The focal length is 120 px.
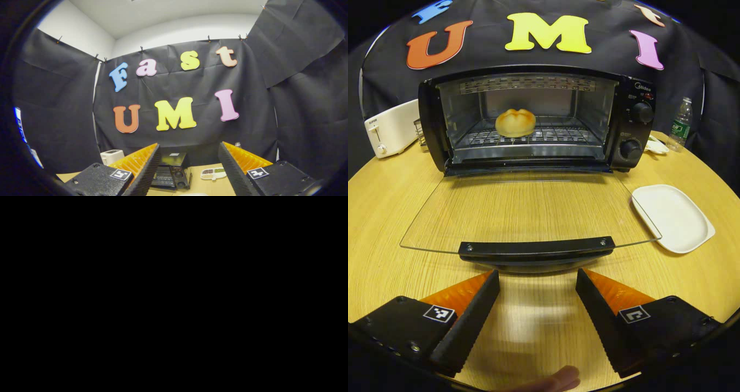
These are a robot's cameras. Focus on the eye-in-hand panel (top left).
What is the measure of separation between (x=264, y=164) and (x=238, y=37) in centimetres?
176.5

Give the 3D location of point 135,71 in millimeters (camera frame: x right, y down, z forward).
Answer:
(-427, -326, 1226)

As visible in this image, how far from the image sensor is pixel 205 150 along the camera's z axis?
87.5 cm

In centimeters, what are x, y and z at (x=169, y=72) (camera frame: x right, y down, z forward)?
(-4.9, -29.9, 119.2)

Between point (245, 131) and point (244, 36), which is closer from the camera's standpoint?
point (245, 131)

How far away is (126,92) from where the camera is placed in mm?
1180

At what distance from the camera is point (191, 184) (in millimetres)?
474

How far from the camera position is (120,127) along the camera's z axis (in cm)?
107.3

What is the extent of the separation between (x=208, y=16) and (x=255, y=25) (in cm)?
120.1

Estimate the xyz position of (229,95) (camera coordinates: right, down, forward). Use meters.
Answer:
(0.489, -0.023, 0.971)

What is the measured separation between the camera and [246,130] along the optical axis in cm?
84.8

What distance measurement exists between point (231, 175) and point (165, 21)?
2516mm

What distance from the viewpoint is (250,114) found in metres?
0.88

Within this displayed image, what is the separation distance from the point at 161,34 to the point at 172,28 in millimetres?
215

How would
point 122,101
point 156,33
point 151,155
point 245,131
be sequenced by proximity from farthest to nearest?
point 156,33, point 122,101, point 245,131, point 151,155

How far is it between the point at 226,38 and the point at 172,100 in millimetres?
1226

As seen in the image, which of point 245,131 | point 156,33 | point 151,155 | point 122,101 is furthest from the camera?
point 156,33

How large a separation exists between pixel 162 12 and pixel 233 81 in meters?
1.90

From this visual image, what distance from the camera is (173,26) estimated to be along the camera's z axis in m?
1.69

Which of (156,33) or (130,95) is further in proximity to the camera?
(156,33)

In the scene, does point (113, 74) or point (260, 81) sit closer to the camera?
point (260, 81)

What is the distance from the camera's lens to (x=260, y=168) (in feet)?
0.20

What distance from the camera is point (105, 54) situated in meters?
1.74
